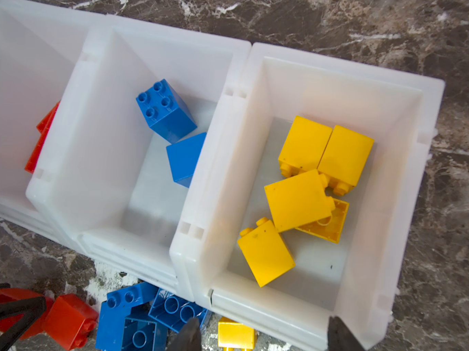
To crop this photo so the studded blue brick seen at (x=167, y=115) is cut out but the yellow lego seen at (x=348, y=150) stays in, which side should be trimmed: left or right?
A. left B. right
A
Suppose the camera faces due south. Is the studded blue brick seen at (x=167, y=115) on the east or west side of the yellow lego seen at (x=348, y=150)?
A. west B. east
B
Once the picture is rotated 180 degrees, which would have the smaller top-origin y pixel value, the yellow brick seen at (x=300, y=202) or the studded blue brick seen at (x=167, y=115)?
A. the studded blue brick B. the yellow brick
B
